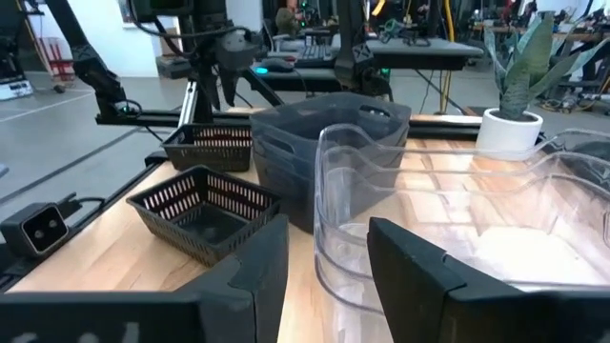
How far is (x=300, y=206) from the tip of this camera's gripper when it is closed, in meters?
0.262

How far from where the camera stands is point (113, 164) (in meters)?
2.325

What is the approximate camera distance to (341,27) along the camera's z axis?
0.598m

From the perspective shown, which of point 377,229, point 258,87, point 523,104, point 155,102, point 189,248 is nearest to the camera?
point 377,229

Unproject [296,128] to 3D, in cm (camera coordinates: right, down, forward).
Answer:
(-0.9, -6.5, 45.1)

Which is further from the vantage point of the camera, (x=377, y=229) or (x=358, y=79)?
(x=358, y=79)

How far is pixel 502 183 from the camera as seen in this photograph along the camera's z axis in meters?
0.495

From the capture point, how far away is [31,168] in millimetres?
2263

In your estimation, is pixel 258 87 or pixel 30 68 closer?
pixel 258 87

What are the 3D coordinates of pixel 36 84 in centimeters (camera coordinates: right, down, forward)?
(-340.2, -113.5, 391.4)

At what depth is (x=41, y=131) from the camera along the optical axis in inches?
114.48

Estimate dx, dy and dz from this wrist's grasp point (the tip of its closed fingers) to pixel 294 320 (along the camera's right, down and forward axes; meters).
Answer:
(-0.018, 0.114, 0.167)

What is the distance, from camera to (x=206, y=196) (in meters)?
0.439

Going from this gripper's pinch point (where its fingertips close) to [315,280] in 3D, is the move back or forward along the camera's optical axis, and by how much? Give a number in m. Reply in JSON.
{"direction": "forward", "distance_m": 0.209}

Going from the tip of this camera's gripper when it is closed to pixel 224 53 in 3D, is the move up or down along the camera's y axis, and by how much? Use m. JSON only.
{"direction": "up", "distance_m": 0.194}

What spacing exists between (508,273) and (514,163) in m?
0.305

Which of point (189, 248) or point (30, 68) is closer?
point (189, 248)

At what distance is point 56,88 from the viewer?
3.967 metres

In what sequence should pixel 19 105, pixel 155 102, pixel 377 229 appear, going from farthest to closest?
1. pixel 19 105
2. pixel 155 102
3. pixel 377 229

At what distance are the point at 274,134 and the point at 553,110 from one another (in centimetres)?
419.6

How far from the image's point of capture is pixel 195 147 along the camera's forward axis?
508 millimetres

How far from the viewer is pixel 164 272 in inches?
12.76

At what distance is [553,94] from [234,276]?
451.3 cm

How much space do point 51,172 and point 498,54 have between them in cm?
272.5

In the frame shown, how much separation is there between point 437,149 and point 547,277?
13.00 inches

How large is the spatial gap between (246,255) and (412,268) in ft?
0.129

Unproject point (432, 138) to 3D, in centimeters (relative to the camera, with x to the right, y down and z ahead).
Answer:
(27.6, -7.3, 65.8)
